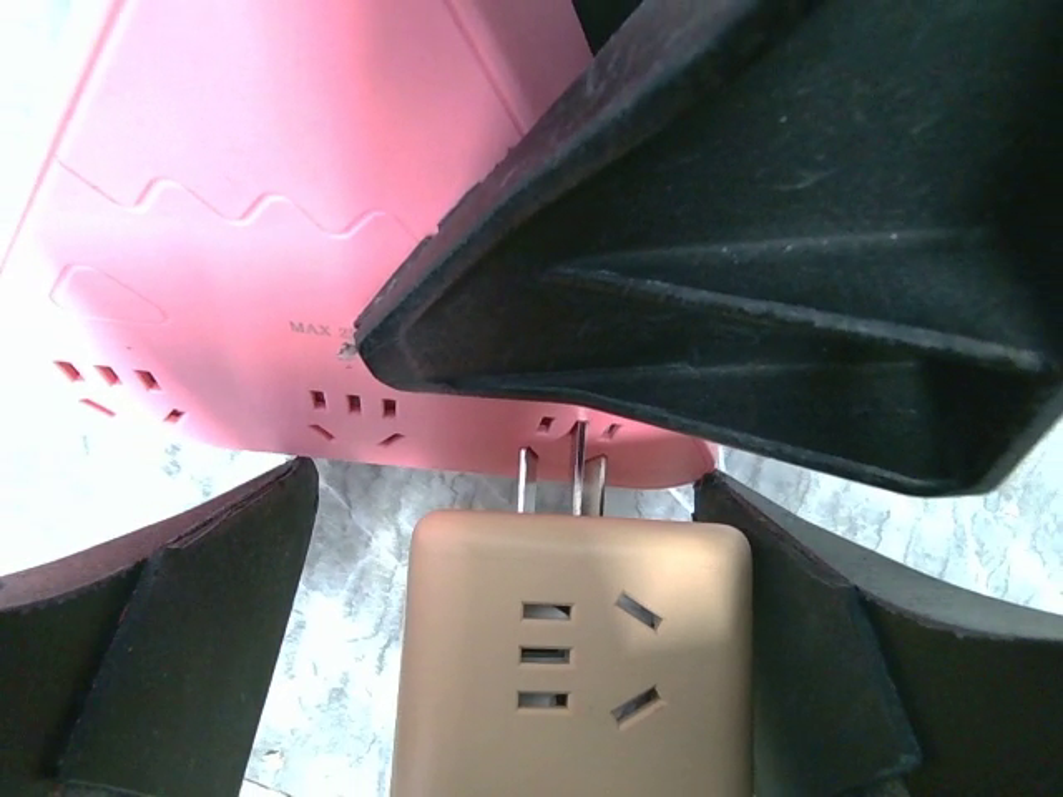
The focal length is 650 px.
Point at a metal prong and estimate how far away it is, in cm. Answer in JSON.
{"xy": [529, 460], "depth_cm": 12.6}
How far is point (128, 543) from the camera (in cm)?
9.4
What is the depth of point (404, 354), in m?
0.086
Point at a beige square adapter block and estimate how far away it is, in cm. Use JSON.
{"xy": [577, 646], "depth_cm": 8.9}
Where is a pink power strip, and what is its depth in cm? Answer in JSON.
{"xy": [256, 153], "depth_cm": 7.2}
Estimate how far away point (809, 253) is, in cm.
6.4
